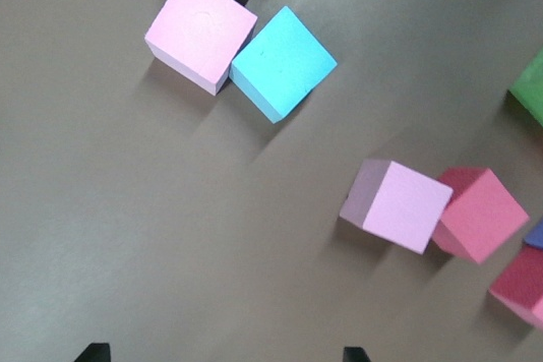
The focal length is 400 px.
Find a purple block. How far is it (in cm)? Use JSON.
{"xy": [395, 202], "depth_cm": 32.2}
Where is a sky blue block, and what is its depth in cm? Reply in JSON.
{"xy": [284, 63], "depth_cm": 30.1}
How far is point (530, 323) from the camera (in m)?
0.417
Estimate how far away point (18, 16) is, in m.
0.337
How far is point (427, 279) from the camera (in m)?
0.402
